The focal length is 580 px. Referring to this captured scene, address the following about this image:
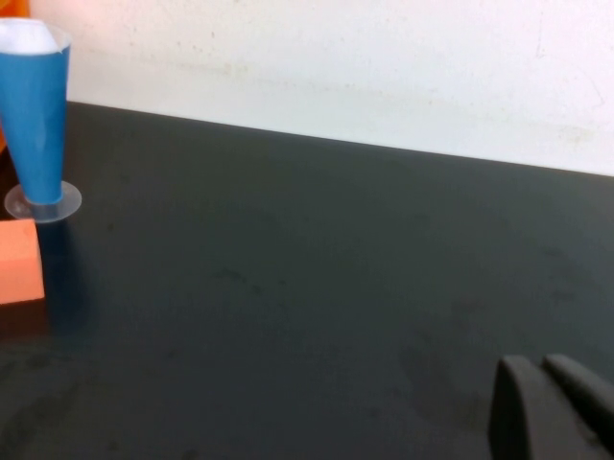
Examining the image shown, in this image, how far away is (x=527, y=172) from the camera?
625 millimetres

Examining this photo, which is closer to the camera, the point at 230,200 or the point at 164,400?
the point at 164,400

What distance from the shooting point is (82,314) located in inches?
14.76

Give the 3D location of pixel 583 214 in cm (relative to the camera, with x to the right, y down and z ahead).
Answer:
(27.6, -2.8, 58.2)

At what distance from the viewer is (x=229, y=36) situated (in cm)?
53.2

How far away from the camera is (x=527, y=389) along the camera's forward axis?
0.10 m

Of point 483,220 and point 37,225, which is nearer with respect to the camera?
point 37,225

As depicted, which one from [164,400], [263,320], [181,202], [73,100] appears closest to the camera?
[164,400]

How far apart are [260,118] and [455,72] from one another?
194 millimetres

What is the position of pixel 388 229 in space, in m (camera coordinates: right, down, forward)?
(0.072, -0.011, 0.502)

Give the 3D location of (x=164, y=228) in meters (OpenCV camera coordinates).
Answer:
(-0.109, -0.011, 0.450)

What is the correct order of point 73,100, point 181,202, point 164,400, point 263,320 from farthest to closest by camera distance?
point 73,100 > point 181,202 > point 263,320 > point 164,400

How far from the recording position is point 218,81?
22.02 inches

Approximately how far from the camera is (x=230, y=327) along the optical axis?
1.277 feet

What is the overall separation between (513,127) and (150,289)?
408 millimetres

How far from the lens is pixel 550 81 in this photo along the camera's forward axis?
0.57 meters

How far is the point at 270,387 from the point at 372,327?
93mm

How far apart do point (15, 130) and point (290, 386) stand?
248 millimetres

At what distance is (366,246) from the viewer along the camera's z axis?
48.0 centimetres

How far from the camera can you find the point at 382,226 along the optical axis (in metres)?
0.50

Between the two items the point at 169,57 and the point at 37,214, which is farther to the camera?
the point at 169,57

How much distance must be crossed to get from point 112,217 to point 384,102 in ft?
0.94

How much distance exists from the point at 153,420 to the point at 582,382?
274mm
